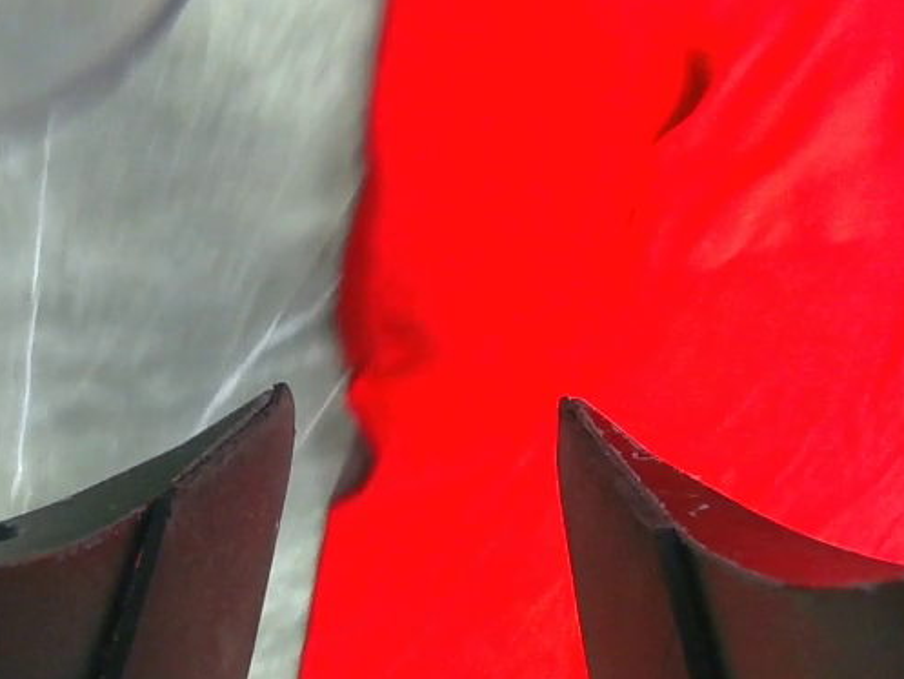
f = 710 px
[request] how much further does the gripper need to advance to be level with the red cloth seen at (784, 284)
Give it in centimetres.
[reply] 13.7 cm forward.
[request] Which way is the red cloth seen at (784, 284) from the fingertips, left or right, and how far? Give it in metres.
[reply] Maybe 0.154 m to the right.
